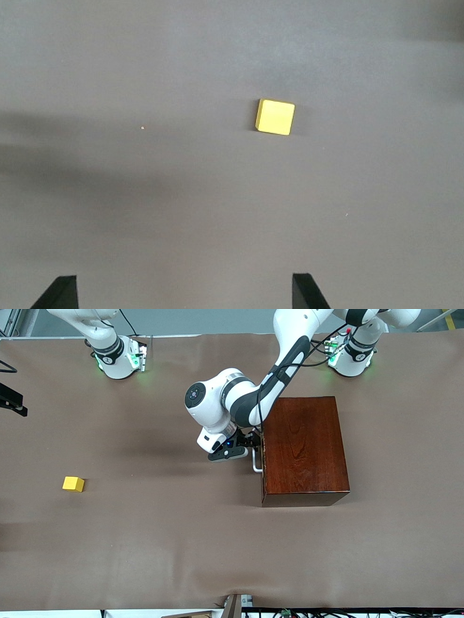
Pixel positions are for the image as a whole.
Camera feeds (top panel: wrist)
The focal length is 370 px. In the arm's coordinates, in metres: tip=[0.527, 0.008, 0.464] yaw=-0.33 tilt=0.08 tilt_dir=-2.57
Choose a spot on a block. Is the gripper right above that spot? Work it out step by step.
Block: at (274, 116)
Going straight down, the gripper lands at: (213, 135)
Offset right in the image ≈ 0.096 m
Offset up in the image ≈ 0.036 m
Image right, in the arm's axes = (cos(yaw), sin(yaw)) = (cos(-0.33), sin(-0.33)) = (0.946, -0.324)
Image up, in the arm's axes = (-sin(yaw), cos(yaw)) = (0.324, 0.946)
Move = offset right × image right + offset up × image up = 0.096 × (0.946, -0.324) + 0.036 × (0.324, 0.946) = (0.102, 0.003) m
Target = tip + move = (0.527, 0.008) + (0.102, 0.003) = (0.629, 0.011) m
Length of the move = √(0.102² + 0.003²) = 0.102 m
Lined up (within 0.02 m)? 0.102 ≥ 0.02, so no
